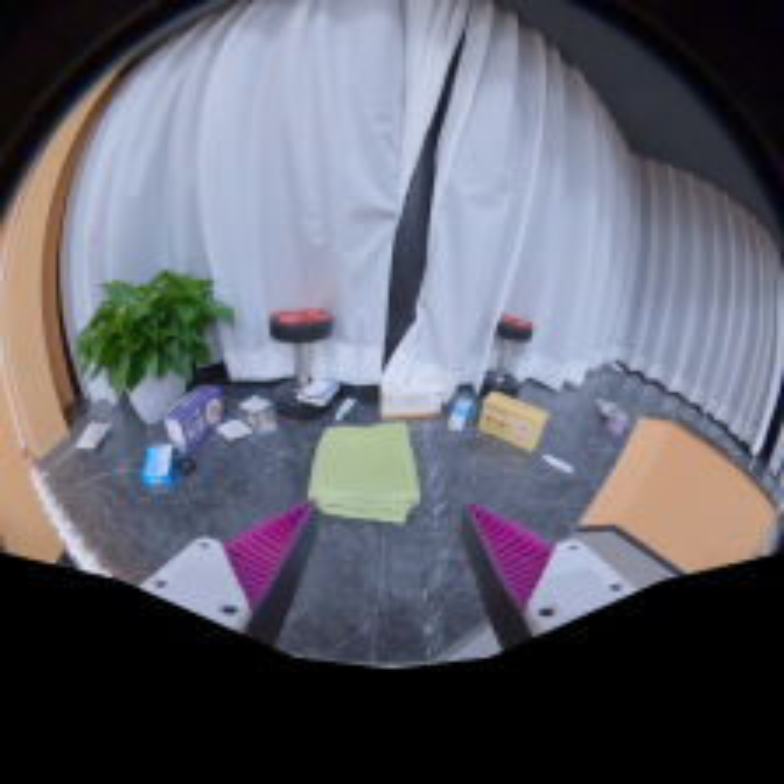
1. If the potted plant located at <152, 334> shifted slightly left in the frame, would the horizontal distance between the potted plant located at <152, 334> and the small blue bottle located at <460, 411> shrink?
no
2. If this image were displayed normally, would the purple-and-white packet located at <194, 414> show up on the left or right half?
left
3. If the camera were focused on the small blue bottle located at <460, 411>, would switching to the potted plant located at <152, 334> mean focusing farther away?
no
4. If the photo were rotated a quarter turn counterclockwise, would the potted plant located at <152, 334> end up nearer the bottom or top?
bottom
5. Is the claim 'the purple-and-white packet located at <194, 414> is not on the left side of the photo' correct?
no
